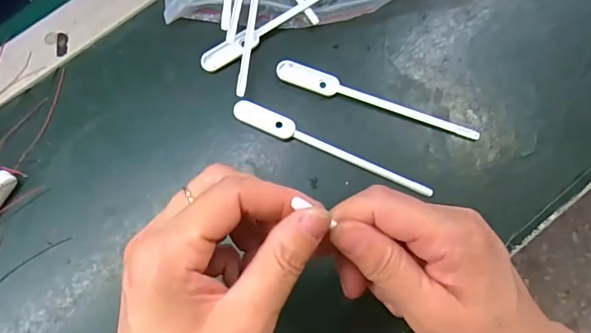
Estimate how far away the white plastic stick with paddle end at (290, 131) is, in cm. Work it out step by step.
Edges: (233, 106), (432, 193)
Actual size ≈ 14.8 cm
Size in the image = √((432 − 233)² + (193 − 106)²) = 217 px
Focal length ≈ 460 px
Distance = focal length × actual size ÷ size in the image = 460 × 14.8 ÷ 217 = 31.4 cm
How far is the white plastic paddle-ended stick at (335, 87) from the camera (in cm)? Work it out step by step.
Edges: (276, 67), (478, 139)
Actual size ≈ 14.9 cm
Size in the image = √((478 − 276)² + (139 − 67)²) = 214 px
Distance = focal length × actual size ÷ size in the image = 460 × 14.9 ÷ 214 = 32.0 cm
